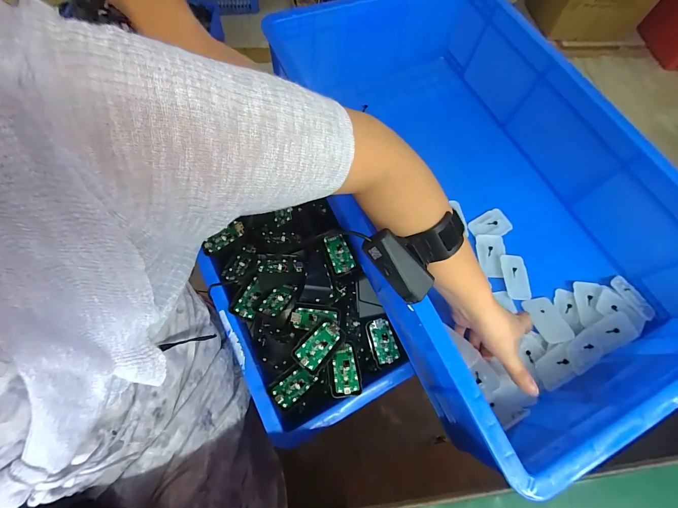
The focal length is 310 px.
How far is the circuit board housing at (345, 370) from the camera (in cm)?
42.4
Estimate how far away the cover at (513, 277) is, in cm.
47.3
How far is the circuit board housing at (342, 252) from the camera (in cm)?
47.3
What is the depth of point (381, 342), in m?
0.46
